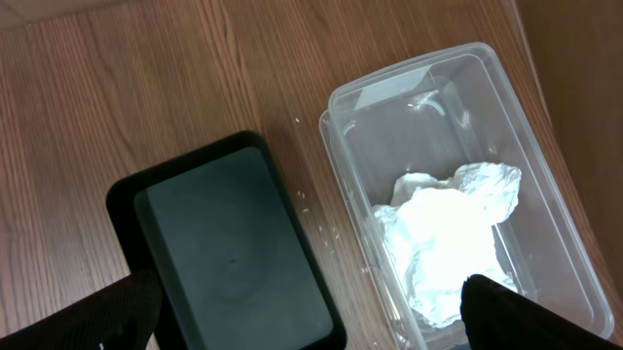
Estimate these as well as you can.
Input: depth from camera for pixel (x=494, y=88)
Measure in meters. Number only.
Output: 0.336
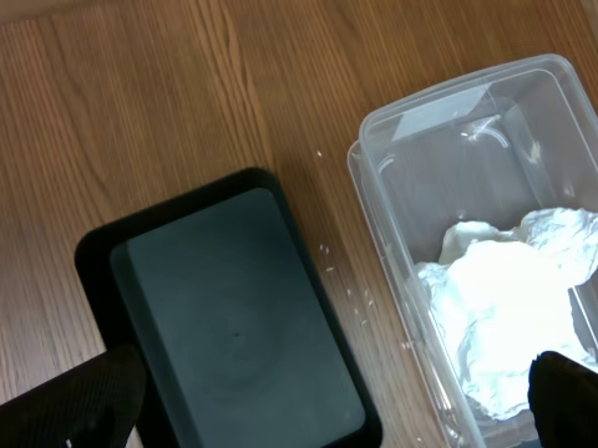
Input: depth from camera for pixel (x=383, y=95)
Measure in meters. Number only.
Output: 0.419
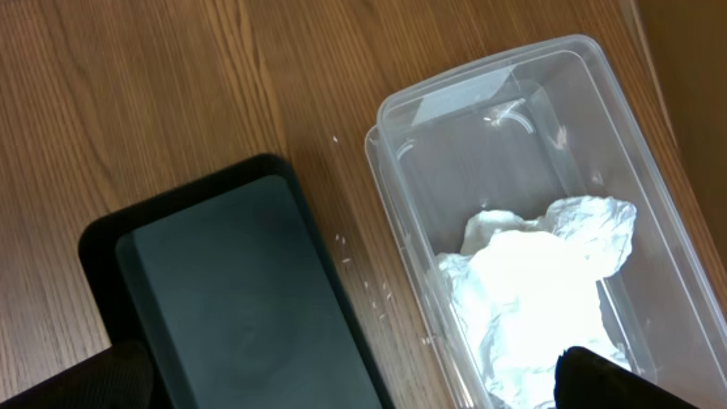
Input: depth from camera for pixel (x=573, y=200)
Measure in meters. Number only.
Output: 0.368
